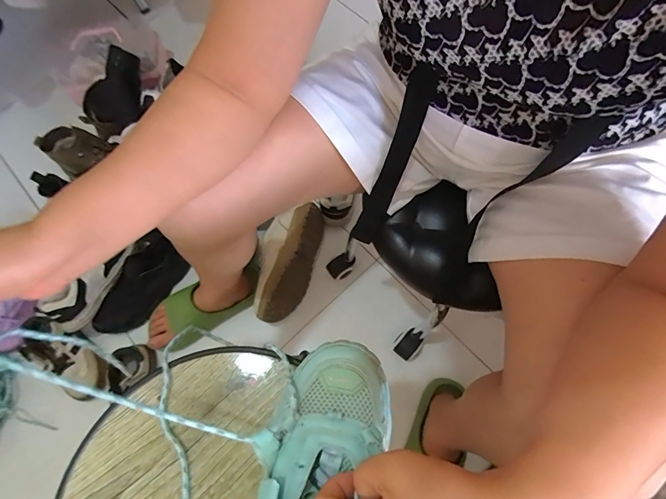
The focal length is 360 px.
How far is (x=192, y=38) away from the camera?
107.1cm

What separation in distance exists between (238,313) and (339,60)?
1.764 feet

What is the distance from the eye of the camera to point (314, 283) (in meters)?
0.80

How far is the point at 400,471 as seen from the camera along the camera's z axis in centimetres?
21.3

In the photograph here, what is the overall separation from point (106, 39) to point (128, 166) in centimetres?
86.2

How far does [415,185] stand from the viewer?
0.48 m

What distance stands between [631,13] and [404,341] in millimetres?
599

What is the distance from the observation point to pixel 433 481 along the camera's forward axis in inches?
8.00

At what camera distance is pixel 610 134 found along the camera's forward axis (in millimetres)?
357

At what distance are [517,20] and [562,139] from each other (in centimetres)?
17.3

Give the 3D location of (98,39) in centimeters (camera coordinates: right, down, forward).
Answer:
(-57.9, -52.0, 89.8)

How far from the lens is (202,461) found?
31.6 cm

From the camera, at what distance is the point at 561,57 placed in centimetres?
22.7

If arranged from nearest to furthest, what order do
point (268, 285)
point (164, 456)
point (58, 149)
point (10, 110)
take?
1. point (164, 456)
2. point (268, 285)
3. point (58, 149)
4. point (10, 110)

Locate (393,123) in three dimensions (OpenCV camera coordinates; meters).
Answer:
(0.072, -0.150, 0.432)

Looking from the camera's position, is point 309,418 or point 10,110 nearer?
point 309,418

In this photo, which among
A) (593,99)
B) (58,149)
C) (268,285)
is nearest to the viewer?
(593,99)

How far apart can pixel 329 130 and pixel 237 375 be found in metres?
0.28

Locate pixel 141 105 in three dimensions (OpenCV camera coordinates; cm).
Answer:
(-39.7, -30.0, 75.3)

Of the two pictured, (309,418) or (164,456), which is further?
(164,456)

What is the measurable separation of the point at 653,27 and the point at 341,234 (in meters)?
0.66

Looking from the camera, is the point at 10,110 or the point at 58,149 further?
the point at 10,110

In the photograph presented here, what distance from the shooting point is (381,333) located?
2.520 ft
